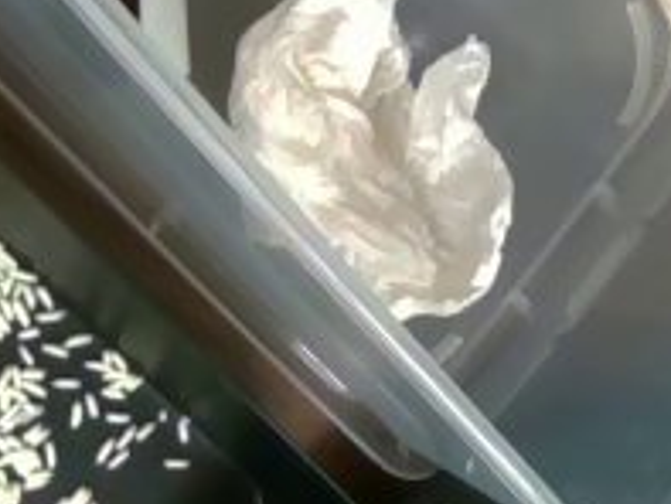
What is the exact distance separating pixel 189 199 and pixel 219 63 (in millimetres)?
45

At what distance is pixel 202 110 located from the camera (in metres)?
0.17

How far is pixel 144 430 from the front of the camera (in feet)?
0.94

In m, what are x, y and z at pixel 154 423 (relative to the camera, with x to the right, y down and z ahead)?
(-0.046, 0.045, 0.287)

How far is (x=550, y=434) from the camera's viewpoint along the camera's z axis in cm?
31.0

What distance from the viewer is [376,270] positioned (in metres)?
0.25

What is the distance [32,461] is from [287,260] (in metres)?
0.11

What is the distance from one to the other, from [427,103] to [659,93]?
0.14 meters

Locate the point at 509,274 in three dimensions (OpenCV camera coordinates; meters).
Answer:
(0.054, 0.007, 0.343)

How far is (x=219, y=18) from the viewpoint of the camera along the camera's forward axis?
0.915 feet

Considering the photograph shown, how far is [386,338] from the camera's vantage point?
0.633ft

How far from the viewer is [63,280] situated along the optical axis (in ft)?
0.88

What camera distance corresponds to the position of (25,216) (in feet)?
0.85

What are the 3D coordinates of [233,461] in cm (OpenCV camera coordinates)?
(-2.7, 5.7, 30.1)

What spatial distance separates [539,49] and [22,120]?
156mm

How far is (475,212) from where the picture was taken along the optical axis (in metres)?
0.25

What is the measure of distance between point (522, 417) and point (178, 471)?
105 millimetres
